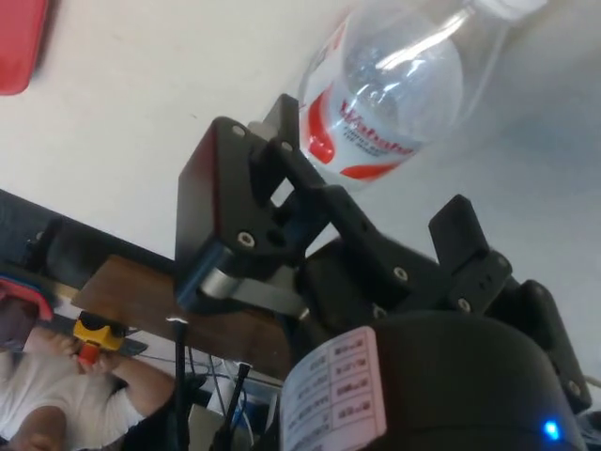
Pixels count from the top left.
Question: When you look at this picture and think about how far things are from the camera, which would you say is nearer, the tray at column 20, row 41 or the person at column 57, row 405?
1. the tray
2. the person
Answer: 1. the tray

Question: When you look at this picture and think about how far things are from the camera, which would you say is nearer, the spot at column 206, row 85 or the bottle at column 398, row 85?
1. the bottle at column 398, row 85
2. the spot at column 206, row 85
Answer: 1. the bottle at column 398, row 85

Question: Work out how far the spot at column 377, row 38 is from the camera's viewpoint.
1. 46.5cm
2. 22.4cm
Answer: 2. 22.4cm

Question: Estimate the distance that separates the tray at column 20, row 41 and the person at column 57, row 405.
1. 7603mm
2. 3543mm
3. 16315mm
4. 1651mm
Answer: 4. 1651mm

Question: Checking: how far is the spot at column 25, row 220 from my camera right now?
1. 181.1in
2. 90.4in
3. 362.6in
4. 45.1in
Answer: 2. 90.4in

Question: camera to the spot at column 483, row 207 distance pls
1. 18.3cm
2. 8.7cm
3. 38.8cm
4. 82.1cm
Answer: 3. 38.8cm

